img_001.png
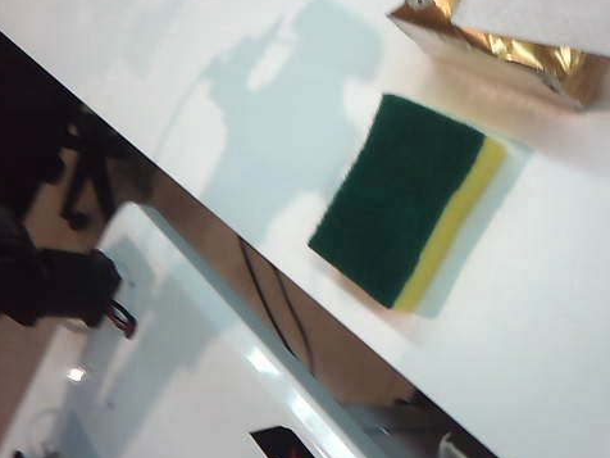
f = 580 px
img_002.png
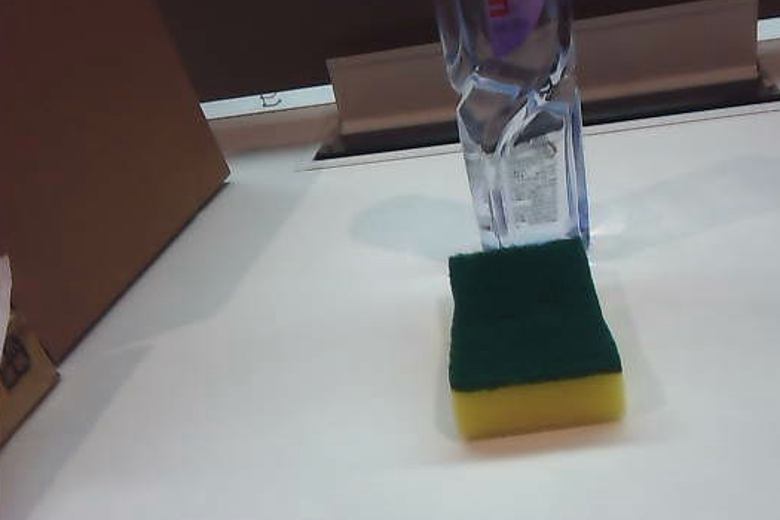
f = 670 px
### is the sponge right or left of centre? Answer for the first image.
Right

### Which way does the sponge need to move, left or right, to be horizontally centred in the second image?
Left

